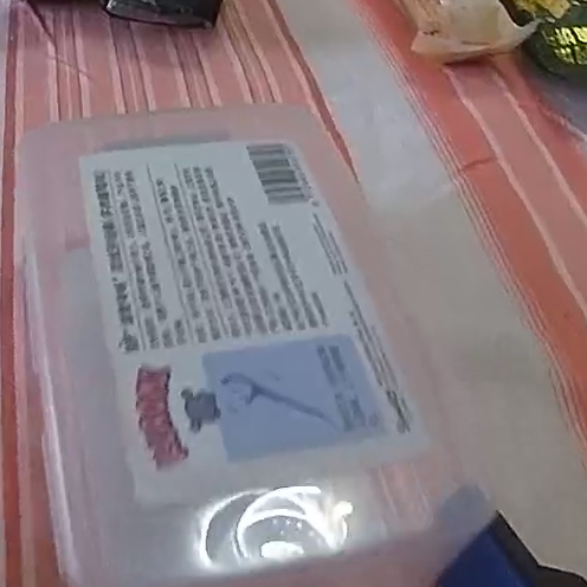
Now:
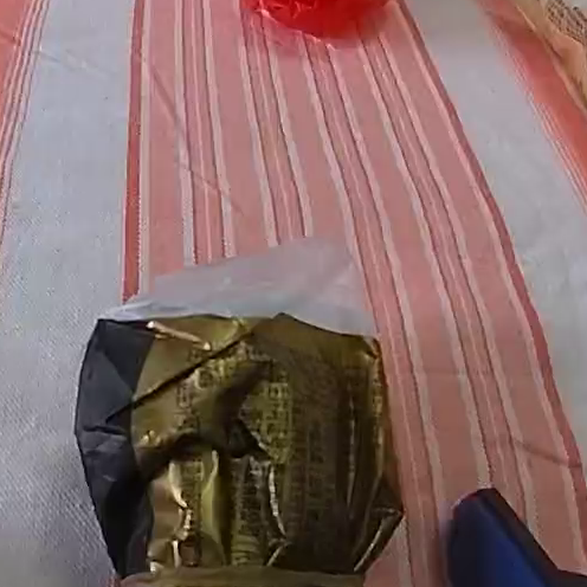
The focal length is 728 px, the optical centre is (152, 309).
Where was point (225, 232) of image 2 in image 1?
[82, 96]
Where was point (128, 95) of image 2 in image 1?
[7, 14]
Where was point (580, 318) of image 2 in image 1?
[381, 138]
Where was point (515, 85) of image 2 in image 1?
out of view
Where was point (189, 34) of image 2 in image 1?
out of view
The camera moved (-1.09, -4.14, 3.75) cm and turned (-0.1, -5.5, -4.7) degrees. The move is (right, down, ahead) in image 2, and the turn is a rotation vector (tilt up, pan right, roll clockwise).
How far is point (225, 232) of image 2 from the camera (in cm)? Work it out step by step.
Match in image 1: (82, 96)
Lens distortion: too large to triangulate
Estimated depth ≈ 14.9 cm
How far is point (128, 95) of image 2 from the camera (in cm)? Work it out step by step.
Match in image 1: (7, 14)
Lens distortion: too large to triangulate
Estimated depth ≈ 17.5 cm
